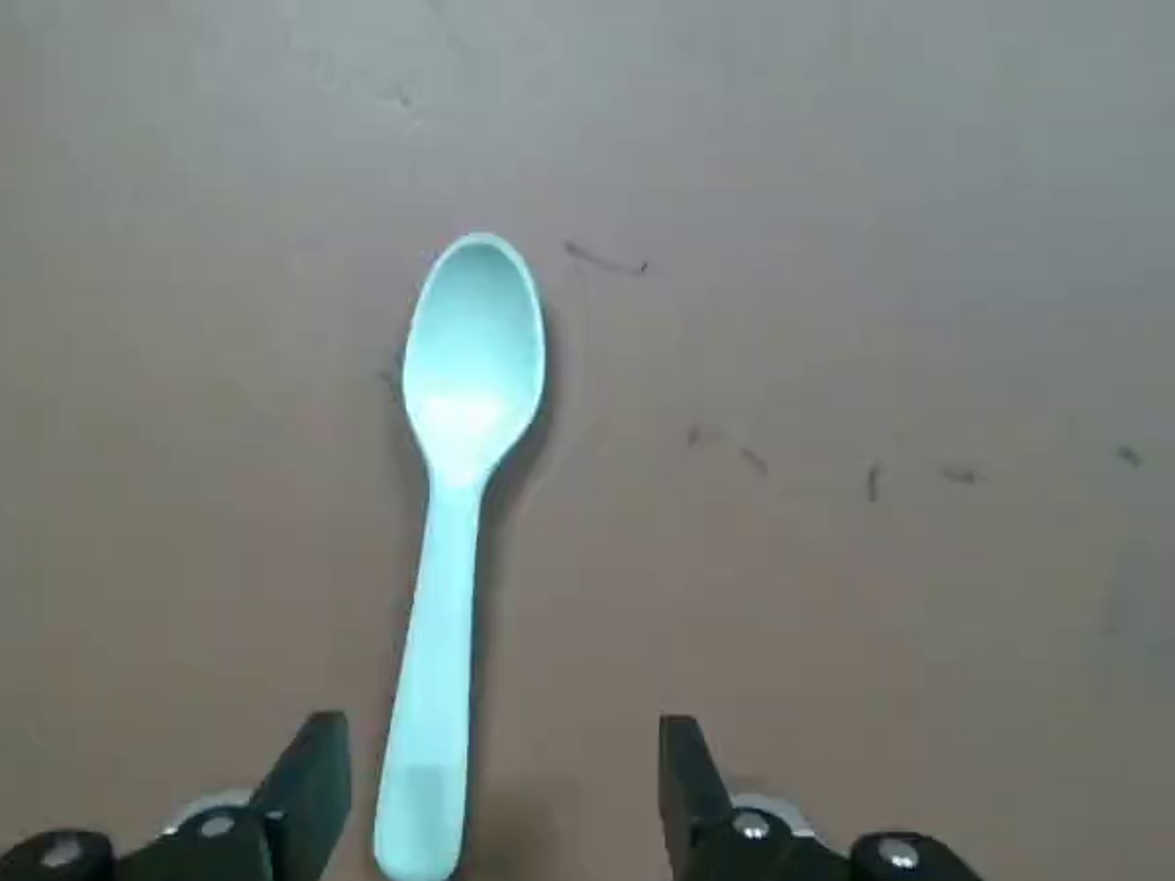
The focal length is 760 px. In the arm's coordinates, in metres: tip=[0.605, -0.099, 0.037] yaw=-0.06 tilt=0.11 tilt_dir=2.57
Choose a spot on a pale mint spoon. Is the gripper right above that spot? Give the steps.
Pale mint spoon: at (454, 528)
Going straight down, the gripper lands at: (527, 691)
Gap right in the picture ~ -0.015 m
Gap up in the picture ~ 0.041 m
Picture right, in the arm's axes = (cos(yaw), sin(yaw)) = (cos(-0.06), sin(-0.06)) = (0.998, -0.060)
Picture up, in the arm's axes = (-sin(yaw), cos(yaw)) = (0.060, 0.998)
Move = gap right * picture right + gap up * picture up = -0.015 * (0.998, -0.060) + 0.041 * (0.060, 0.998) = (-0.013, 0.042) m
Target = tip + move = (0.605, -0.099) + (-0.013, 0.042) = (0.592, -0.057) m
Distance to move = sqrt((-0.013)**2 + 0.042**2) = 0.044 m
Lined up (within 0.02 m)? 0.044 >= 0.02, so no
